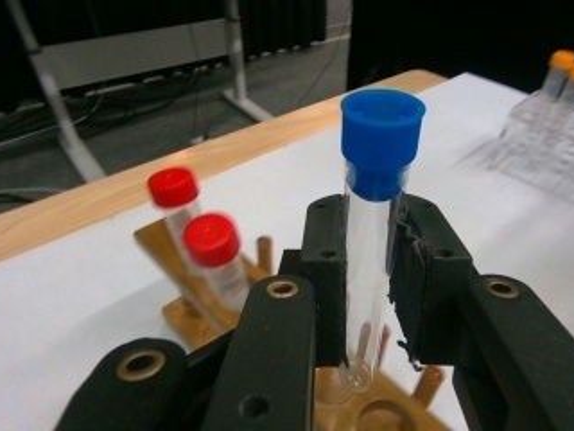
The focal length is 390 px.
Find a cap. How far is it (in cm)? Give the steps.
Pixel: (212, 237)
Edges: (203, 214), (219, 264)
Span in the image = √((219 − 203)² + (264 − 214)²) = 52 px
Real span ≈ 2.1 cm
Depth = focal length × real span ÷ span in the image = 390 × 2.1 ÷ 52 = 15.8 cm
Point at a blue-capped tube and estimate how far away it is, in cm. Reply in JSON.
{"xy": [382, 112], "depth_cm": 7.0}
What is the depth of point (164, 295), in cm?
28.9
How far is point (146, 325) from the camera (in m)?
0.269
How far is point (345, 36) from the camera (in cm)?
283.2
